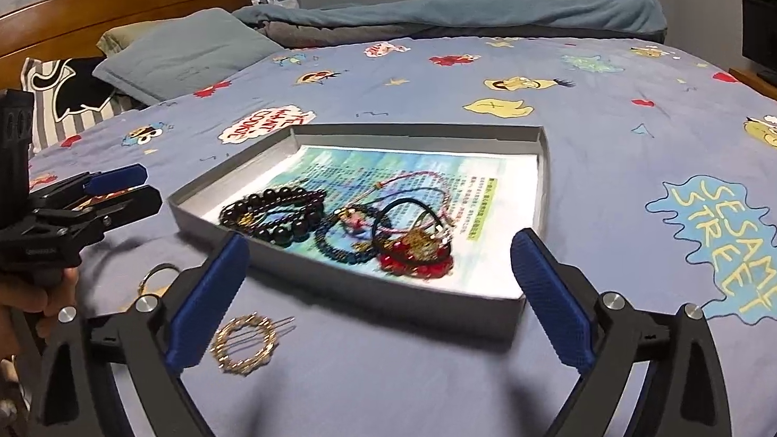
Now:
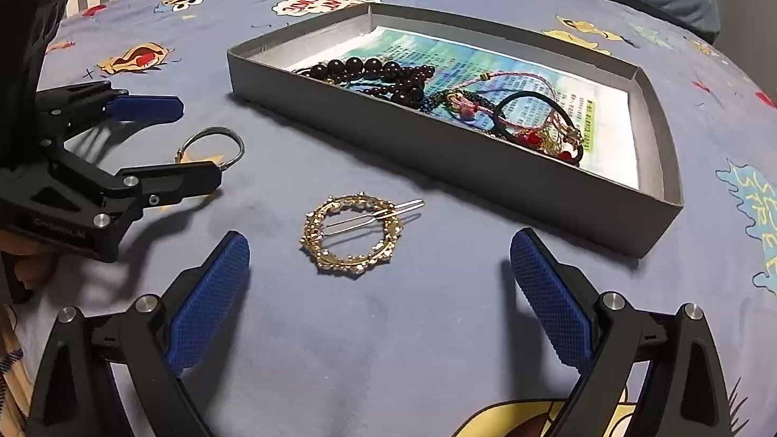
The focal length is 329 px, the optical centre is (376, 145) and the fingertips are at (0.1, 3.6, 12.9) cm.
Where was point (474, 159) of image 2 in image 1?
[340, 284]
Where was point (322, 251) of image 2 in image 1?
[224, 357]
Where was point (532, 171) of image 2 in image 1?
[385, 291]
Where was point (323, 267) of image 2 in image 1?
[225, 368]
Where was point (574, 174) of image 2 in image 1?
[418, 291]
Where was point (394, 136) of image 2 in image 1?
[282, 269]
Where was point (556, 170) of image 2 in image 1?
[403, 289]
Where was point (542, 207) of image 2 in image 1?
[402, 310]
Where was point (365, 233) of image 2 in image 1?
[254, 343]
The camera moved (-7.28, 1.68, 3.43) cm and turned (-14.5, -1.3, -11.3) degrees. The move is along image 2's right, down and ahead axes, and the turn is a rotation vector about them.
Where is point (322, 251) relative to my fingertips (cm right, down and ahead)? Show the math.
Same point in image 1: (224, 357)
Lens distortion: too large to triangulate
Estimated depth ≈ 12.2 cm
Right of the camera ≈ -2.1 cm
Down from the camera ≈ 4.2 cm
From the fingertips = (right, down, depth) - fingertips = (-2.1, 4.2, 12.2) - (0.1, 3.6, 12.9) = (-2.2, 0.6, -0.7) cm
Between the fingers? maybe
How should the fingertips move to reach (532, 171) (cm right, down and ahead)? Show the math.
Same point in image 1: (385, 291)
Lens distortion: too large to triangulate
Estimated depth ≈ 12.3 cm
Right of the camera ≈ 6.4 cm
Down from the camera ≈ 1.1 cm
From the fingertips = (right, down, depth) - fingertips = (6.4, 1.1, 12.3) - (0.1, 3.6, 12.9) = (6.3, -2.5, -0.6) cm
Between the fingers? no
